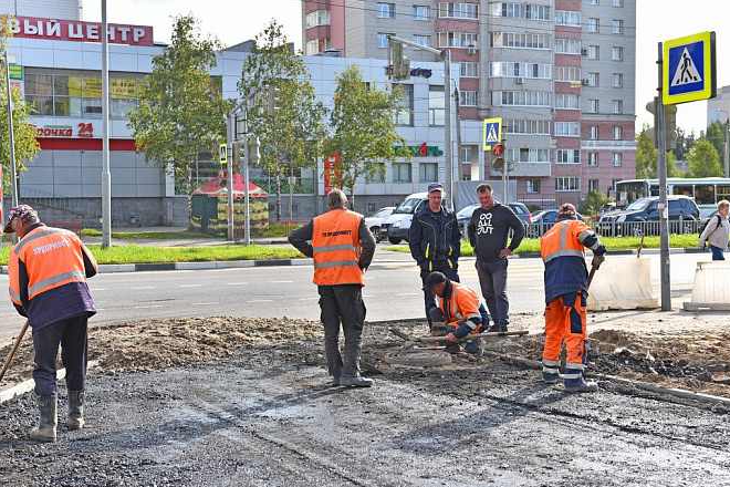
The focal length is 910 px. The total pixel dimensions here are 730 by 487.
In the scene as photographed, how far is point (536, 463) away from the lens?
213 inches

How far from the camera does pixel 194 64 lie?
42.7 m

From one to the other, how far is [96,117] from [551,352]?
148 ft

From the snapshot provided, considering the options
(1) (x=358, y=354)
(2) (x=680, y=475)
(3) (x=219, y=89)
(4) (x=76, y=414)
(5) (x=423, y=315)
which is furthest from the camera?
(3) (x=219, y=89)

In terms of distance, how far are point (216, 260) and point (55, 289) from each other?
17.6 m

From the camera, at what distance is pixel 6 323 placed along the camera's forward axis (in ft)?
39.5

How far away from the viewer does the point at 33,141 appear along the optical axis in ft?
129

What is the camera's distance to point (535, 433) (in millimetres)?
6171

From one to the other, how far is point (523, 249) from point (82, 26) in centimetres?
3170

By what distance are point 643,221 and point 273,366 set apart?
2840 centimetres

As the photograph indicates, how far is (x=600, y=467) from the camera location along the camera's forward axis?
5.32m

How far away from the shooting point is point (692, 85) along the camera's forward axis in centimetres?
1232

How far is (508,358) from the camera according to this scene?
9008 mm

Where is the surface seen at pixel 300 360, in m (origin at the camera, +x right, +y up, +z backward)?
(-0.65, -1.17, -9.16)

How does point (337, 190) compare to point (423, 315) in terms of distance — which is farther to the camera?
point (423, 315)

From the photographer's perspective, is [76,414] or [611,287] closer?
[76,414]

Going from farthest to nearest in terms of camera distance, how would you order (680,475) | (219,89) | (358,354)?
(219,89) > (358,354) > (680,475)

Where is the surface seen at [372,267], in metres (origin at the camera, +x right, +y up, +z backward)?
(0.18, -0.59, -22.70)

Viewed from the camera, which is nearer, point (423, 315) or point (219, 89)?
point (423, 315)

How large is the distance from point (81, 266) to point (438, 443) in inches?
113

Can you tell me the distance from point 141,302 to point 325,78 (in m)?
42.7

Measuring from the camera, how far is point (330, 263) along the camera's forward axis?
8032 millimetres

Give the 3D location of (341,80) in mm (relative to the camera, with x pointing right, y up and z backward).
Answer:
(-1275, 8719, -48903)
